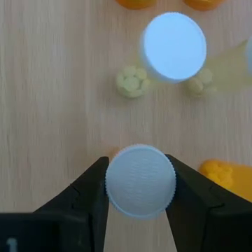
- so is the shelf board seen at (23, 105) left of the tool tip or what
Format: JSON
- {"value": true}
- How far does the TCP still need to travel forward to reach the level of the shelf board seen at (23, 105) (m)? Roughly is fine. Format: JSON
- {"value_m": 0.03}
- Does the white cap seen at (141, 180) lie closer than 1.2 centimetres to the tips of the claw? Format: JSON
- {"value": false}
